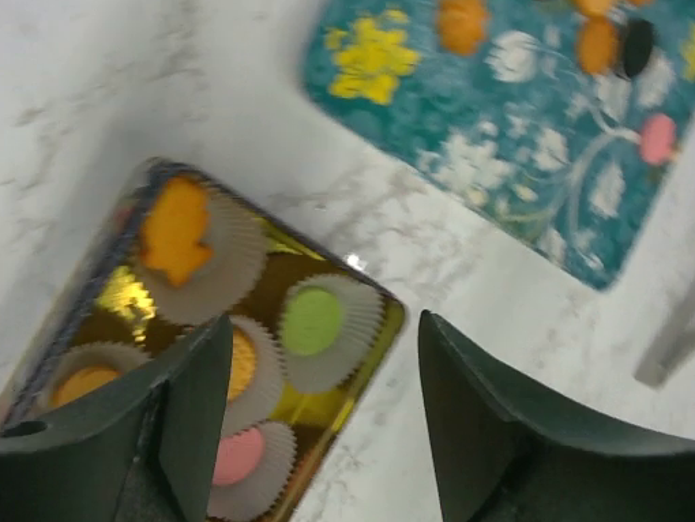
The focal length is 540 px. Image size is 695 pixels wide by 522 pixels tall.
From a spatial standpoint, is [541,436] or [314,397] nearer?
[541,436]

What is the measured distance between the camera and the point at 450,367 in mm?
108

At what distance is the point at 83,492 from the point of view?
0.060 metres

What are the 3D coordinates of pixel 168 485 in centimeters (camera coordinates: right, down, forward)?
(-3.1, 3.9, 9.0)

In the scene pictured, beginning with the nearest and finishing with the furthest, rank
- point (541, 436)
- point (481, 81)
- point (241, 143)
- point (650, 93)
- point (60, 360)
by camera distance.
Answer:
point (541, 436)
point (60, 360)
point (241, 143)
point (481, 81)
point (650, 93)

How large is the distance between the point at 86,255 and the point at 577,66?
378 millimetres

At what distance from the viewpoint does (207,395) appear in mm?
118

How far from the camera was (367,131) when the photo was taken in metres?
0.337

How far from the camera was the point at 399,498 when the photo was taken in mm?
447

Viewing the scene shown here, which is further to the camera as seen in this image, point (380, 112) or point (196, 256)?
point (380, 112)

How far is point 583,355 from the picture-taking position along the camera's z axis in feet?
1.757

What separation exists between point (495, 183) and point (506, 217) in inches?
1.25

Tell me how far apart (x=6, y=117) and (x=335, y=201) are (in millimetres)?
184

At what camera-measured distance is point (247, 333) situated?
0.308 m

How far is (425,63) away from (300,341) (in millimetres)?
196

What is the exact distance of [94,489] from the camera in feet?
0.205

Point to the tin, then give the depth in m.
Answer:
[124, 304], 0.264 m

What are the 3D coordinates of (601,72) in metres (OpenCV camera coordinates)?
(0.205, -0.152, 0.436)
